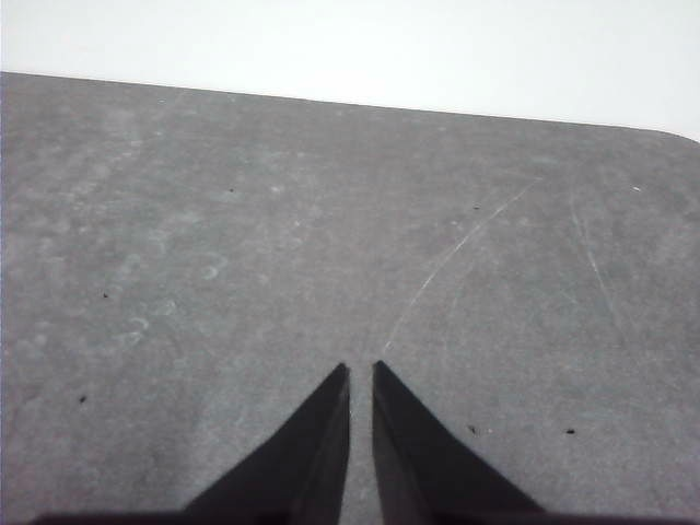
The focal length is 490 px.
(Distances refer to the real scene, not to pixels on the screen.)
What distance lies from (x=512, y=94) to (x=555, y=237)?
0.963 ft

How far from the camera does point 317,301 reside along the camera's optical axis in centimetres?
32.7

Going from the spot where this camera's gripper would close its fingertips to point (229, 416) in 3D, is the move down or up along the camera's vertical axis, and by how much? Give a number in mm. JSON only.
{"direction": "down", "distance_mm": 48}

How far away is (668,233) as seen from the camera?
453 millimetres

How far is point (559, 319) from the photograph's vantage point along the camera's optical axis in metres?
0.334

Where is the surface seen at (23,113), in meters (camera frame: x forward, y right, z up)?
(0.537, -0.364, 0.161)

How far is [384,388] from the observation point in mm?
105

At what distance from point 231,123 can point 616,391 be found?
48.2cm

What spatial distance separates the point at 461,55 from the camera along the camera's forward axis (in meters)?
0.618

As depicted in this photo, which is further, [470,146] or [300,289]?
[470,146]

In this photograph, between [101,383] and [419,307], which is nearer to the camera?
[101,383]

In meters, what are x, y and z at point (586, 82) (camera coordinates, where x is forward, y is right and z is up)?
(0.631, 0.290, 0.228)

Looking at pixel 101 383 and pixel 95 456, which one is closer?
pixel 95 456

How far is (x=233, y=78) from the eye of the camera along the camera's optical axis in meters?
0.644

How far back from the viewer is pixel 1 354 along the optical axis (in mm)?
261

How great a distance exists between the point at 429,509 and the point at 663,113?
2.423ft

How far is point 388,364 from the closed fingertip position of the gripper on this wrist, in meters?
0.165

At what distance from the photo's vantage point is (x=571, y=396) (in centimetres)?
27.9

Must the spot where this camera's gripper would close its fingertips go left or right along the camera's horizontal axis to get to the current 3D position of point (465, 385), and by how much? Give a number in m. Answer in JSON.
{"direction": "right", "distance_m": 0.059}

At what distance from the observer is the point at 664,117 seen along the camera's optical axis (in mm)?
654

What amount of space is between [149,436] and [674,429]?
27.1 cm

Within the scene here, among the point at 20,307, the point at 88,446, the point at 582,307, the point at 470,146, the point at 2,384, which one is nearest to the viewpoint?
the point at 88,446

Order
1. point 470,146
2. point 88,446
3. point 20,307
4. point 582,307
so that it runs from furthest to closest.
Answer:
point 470,146 > point 582,307 > point 20,307 > point 88,446

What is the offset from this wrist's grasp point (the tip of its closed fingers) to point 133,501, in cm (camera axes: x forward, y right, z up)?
(8.4, -9.5, -7.1)

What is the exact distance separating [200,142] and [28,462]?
1.228 ft

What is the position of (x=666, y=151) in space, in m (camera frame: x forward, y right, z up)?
(0.640, 0.398, 0.142)
